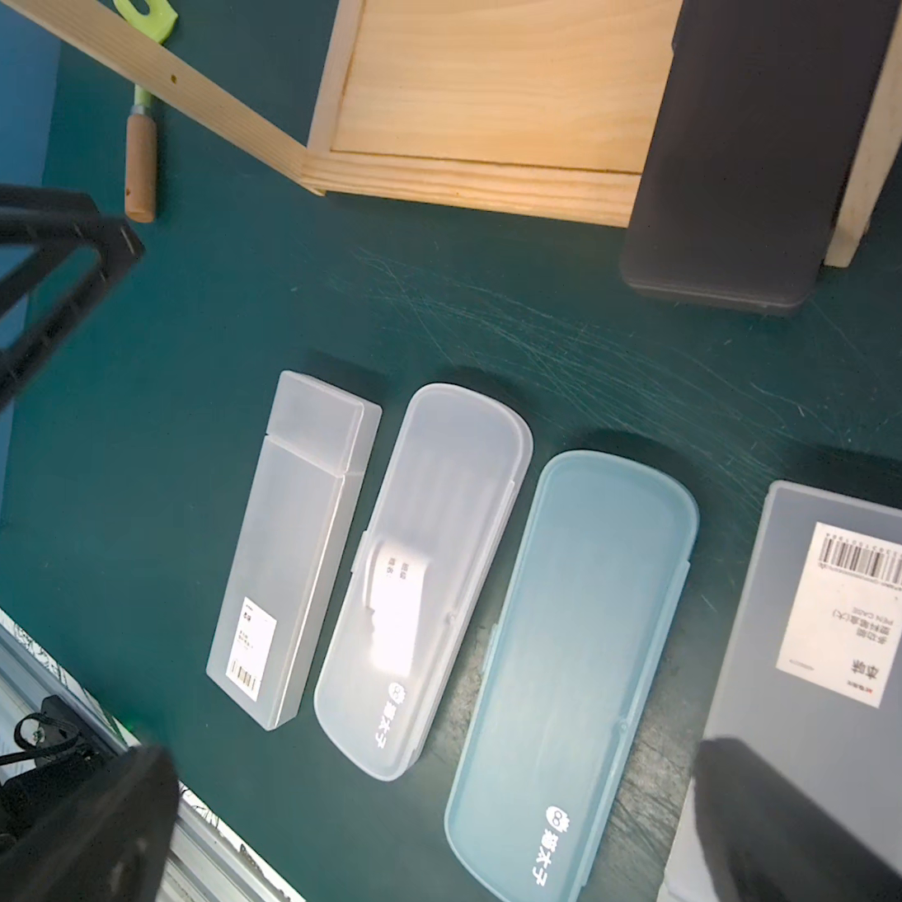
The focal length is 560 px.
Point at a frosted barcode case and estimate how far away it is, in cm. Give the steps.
Location: (319, 438)
Endpoints: (247, 710), (332, 387)
Size in pixels = √((332 − 247)² + (710 − 387)²) = 334 px
Physical size ≈ 21.5 cm
Distance from the camera = focal length × physical size ÷ size in pixels = 560 × 21.5 ÷ 334 = 36.0 cm
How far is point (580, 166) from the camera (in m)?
0.266
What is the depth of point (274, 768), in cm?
39.5
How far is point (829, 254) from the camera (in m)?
0.217
